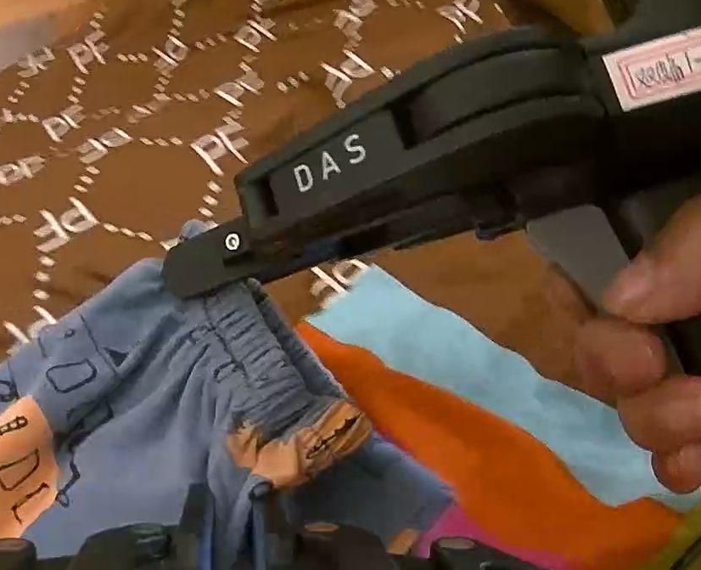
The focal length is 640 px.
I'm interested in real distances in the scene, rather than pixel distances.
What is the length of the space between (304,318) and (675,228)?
0.204m

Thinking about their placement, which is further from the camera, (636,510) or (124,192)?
(124,192)

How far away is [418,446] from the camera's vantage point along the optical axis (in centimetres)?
21.6

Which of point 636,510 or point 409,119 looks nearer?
point 409,119

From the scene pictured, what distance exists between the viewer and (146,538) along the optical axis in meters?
0.092

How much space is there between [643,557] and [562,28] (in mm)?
345

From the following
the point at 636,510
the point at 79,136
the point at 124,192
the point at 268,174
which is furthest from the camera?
the point at 79,136

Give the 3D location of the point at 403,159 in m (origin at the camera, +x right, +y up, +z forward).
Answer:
(0.011, 0.024, 0.119)

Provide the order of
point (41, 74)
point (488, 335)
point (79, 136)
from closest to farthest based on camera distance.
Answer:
point (488, 335)
point (79, 136)
point (41, 74)

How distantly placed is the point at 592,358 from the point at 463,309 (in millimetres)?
142

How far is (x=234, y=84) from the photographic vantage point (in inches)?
15.96

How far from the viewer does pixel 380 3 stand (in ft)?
1.329

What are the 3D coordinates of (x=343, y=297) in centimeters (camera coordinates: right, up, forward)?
(-0.3, -0.6, 30.7)

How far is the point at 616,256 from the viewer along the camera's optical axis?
14.2 cm

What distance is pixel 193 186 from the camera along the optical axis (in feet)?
1.103

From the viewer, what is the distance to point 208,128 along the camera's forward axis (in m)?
0.361

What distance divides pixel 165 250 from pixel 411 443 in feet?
0.542

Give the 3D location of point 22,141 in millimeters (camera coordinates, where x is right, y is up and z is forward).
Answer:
(-237, 112, 412)

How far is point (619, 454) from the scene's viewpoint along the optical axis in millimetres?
217

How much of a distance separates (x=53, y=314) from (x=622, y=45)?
26.7 centimetres

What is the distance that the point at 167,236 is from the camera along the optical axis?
31.6 centimetres

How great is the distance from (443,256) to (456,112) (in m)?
0.206
